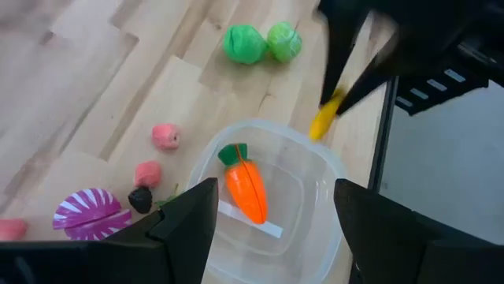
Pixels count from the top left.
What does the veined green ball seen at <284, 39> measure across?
0.043 m
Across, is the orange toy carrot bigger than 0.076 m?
No
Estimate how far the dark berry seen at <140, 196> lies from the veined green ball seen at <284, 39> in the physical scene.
0.261 m
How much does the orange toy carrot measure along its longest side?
0.089 m
